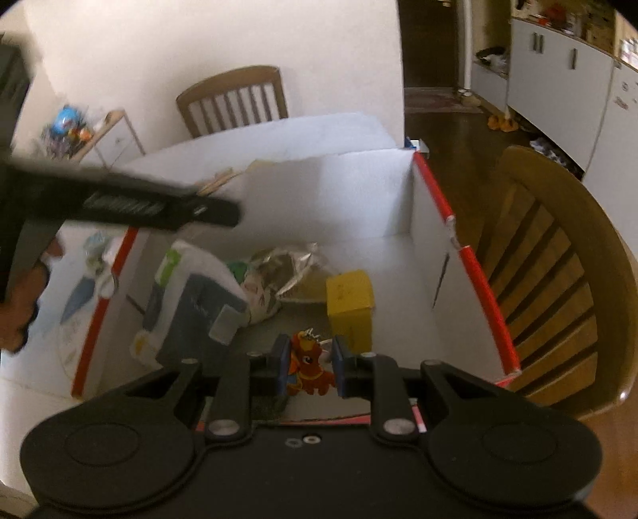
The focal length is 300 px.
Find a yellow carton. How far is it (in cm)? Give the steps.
Pixel: (351, 296)
Edge pixels: (327, 313), (371, 311)
Size in pixels = sqrt((371 - 327)^2 + (313 - 311)^2) = 44 px
Real size ≈ 3.0 cm
Depth = focal length * real size / size in pixels = 300 * 3.0 / 44 = 20.5 cm
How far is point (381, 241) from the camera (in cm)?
32.7
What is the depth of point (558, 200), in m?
0.336
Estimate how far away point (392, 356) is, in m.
0.246
